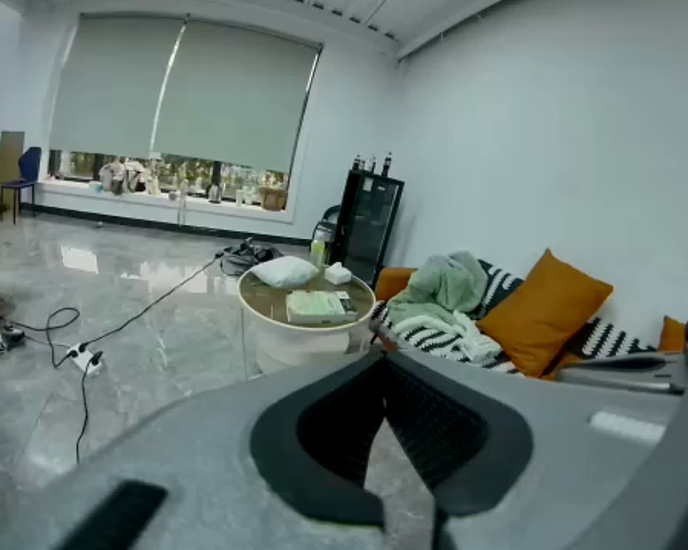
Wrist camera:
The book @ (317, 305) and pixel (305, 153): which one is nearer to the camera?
book @ (317, 305)
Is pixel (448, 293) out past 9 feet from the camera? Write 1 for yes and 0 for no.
0
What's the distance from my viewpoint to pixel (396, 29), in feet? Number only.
6.1
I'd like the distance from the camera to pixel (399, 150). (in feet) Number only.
7.7
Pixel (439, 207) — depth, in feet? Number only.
5.7
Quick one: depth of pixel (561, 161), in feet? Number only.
2.6
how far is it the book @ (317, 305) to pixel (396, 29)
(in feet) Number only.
11.0
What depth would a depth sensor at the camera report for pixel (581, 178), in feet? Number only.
2.3
